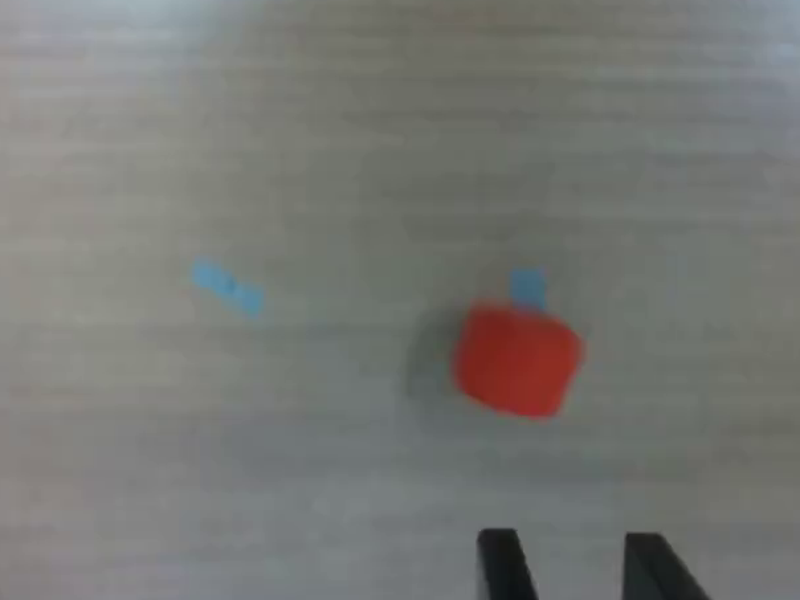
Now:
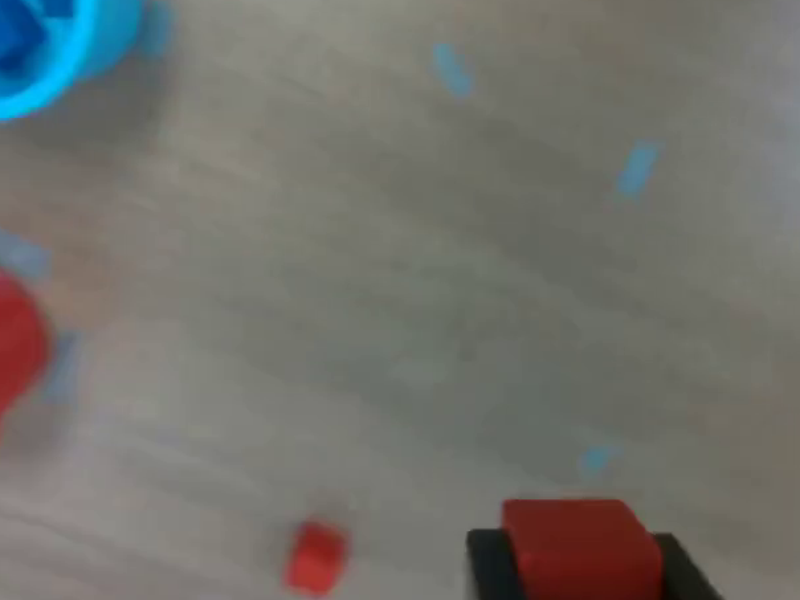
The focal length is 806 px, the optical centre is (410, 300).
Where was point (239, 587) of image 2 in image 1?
out of view
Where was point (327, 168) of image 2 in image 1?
[135, 483]
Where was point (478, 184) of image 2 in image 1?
[335, 418]
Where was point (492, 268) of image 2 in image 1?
[407, 510]
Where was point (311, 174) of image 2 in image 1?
[118, 498]
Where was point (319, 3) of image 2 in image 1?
[16, 297]
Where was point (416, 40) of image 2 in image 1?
[161, 285]
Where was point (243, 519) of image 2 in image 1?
out of view
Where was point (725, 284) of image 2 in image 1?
[722, 402]
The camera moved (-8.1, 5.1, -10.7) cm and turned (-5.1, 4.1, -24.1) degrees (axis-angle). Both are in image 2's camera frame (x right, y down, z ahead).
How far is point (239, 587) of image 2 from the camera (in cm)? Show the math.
Same point in image 1: out of view, so can't triangulate
Estimated depth ≈ 45.7 cm
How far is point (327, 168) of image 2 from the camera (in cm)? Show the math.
Same point in image 1: (135, 483)
Lens distortion: small
With the camera's turn undone = (135, 483) rotated by (5.1, -4.1, 24.1) degrees = (36, 273)
Shift in x = 36 - 327 = -291 px
Pixels from centre = 36 - 410 = -374 px
Depth = (focal length * move right - pixels from centre * move ahead) / shift = (806 * (-8.1) - (-374) * (-10.7)) / (-291) = (-6528.6 - 4001.8) / (-291) = -10530.4 / (-291) = 36.2 cm
